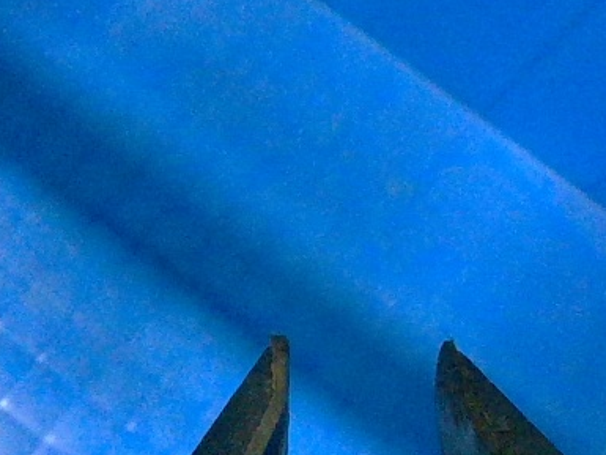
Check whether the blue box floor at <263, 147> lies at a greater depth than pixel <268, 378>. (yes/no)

yes

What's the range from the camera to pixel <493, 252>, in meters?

Its depth is about 0.298 meters.

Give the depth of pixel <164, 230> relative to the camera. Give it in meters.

It's roughly 0.277 meters from the lens.

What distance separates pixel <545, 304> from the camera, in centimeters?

Depth: 29.4 centimeters.

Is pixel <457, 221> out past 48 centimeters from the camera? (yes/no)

no

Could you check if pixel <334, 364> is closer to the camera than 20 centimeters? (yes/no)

no

